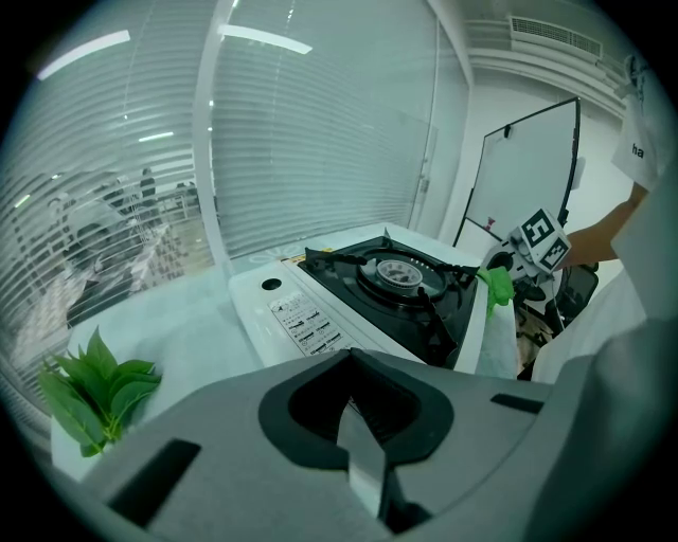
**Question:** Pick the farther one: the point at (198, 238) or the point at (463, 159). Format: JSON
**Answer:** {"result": "point at (463, 159)"}

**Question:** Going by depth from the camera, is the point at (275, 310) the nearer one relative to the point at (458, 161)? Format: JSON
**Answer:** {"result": true}

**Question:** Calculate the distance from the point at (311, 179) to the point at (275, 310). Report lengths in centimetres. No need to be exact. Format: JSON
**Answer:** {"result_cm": 44}

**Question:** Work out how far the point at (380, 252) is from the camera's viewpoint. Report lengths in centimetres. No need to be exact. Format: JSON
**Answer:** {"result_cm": 27}

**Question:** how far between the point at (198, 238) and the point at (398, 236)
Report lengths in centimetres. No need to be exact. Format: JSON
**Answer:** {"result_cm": 65}

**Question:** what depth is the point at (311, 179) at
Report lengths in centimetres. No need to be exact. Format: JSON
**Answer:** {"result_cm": 44}

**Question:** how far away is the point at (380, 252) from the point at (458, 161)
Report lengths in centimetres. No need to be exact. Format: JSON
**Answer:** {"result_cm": 198}

